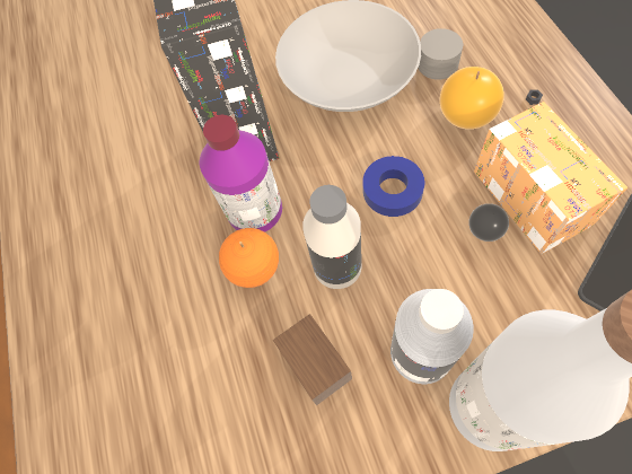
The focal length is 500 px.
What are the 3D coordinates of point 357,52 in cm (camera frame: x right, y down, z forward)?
(5.5, -24.6, 66.0)

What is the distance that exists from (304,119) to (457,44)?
0.687ft

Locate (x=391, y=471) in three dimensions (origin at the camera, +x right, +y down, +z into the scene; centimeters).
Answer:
(6.7, 21.0, 45.5)

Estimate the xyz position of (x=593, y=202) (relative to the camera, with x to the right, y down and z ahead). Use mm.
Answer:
(252, -32, 456)

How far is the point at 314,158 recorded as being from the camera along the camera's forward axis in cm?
60.1

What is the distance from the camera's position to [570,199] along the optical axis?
1.508 ft

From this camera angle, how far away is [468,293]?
516 mm

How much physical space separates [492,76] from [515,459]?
39.0 cm

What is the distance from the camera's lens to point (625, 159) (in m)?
0.563

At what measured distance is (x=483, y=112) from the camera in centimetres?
55.1

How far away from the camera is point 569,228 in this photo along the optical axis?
48.4cm

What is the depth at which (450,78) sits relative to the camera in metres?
0.565

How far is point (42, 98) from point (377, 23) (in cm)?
46.7

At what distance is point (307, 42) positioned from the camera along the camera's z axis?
65.7cm

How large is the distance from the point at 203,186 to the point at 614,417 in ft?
1.531

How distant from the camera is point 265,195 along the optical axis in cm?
51.0
